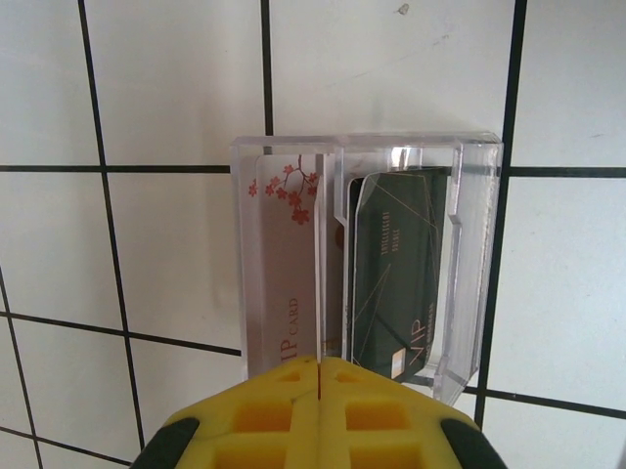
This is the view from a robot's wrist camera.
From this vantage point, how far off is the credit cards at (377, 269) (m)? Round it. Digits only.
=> 0.13
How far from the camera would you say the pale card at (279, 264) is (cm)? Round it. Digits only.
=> 12
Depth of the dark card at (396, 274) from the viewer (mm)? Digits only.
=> 139
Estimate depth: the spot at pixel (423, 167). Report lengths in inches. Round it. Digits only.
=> 6
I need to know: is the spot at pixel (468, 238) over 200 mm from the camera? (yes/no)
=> No.
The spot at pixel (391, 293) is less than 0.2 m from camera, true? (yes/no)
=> Yes.
